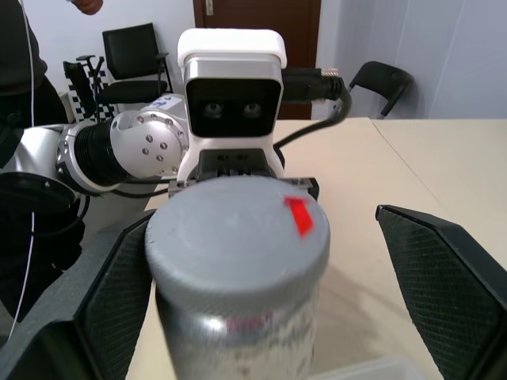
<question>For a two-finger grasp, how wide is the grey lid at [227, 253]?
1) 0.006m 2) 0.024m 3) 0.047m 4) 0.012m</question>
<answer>3) 0.047m</answer>
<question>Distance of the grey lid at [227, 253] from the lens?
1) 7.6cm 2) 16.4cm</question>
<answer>1) 7.6cm</answer>
